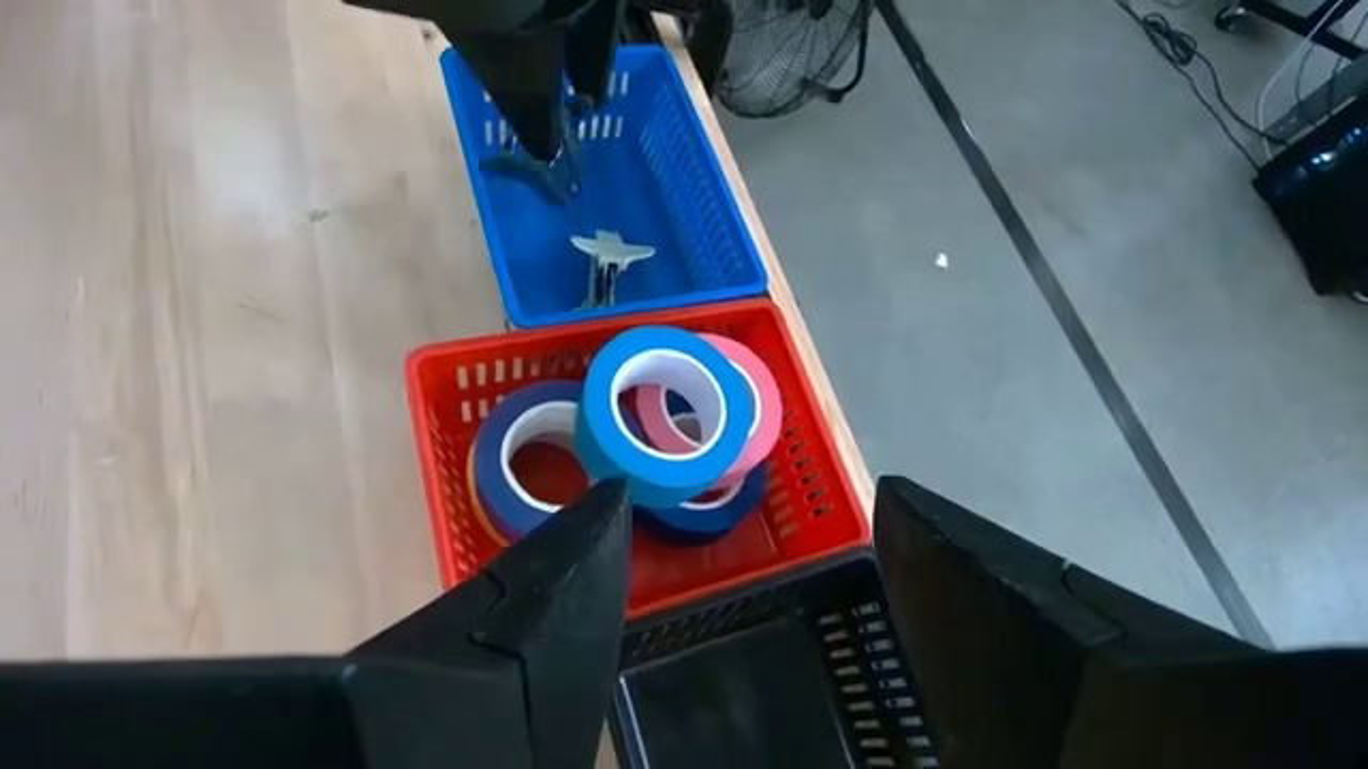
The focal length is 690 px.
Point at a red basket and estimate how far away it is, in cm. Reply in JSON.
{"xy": [809, 522], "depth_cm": 28.7}
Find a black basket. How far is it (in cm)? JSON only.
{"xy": [766, 682], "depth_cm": 27.7}
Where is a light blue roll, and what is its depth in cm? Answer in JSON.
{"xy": [663, 355], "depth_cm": 25.2}
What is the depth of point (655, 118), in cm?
36.9
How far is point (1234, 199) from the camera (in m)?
2.186
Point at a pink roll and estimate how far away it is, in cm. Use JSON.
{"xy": [762, 434], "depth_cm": 27.4}
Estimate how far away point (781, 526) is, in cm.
30.3
